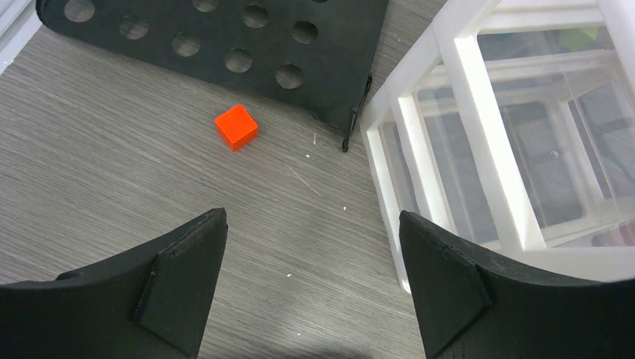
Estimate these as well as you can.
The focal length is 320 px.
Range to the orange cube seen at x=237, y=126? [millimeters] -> The camera is 254 millimeters from the orange cube seen at x=237, y=126.
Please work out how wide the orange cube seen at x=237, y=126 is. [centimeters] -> I'd estimate 2.7 centimeters.
